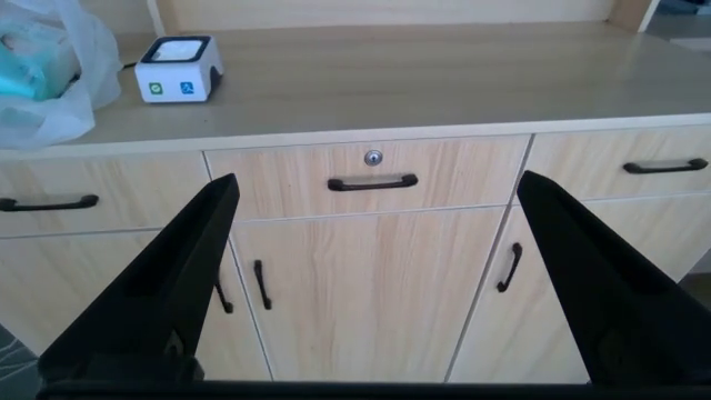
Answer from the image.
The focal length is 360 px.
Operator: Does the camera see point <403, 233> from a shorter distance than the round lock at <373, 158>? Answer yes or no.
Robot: No
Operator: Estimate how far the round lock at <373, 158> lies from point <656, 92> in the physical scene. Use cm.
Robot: Approximately 44.9 cm
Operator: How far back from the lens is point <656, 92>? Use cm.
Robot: Approximately 53.4 cm
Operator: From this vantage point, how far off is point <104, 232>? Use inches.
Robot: Approximately 20.0 in
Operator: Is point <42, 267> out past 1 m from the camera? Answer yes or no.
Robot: No
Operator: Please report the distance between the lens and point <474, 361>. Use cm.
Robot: Approximately 87.6 cm
